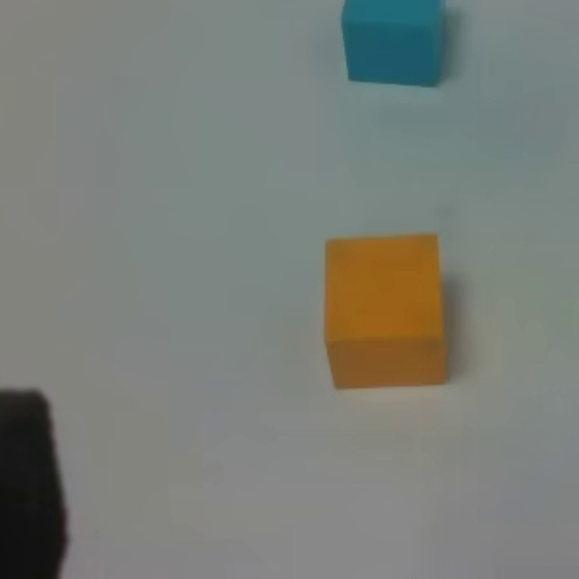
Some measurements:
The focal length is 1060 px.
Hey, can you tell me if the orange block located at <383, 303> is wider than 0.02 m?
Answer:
yes
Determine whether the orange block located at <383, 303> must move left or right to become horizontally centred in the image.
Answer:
left
